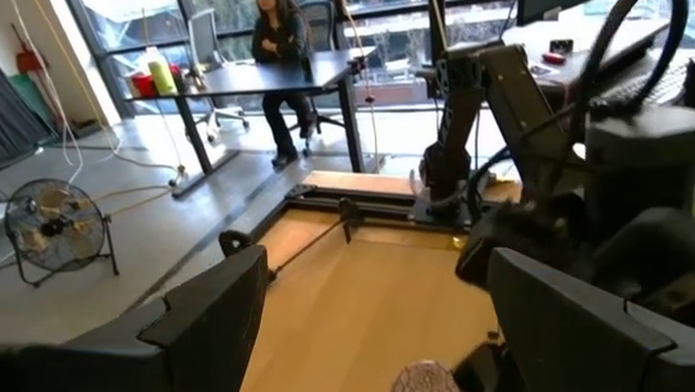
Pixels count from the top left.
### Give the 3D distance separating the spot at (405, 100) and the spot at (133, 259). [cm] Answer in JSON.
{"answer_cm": 243}

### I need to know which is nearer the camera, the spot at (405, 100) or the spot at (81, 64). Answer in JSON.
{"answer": "spot at (405, 100)"}

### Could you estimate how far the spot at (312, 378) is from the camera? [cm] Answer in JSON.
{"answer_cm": 41}

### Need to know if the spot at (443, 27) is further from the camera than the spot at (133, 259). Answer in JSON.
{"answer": false}

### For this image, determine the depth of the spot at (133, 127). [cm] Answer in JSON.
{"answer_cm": 477}

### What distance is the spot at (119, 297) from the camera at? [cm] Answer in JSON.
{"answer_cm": 220}

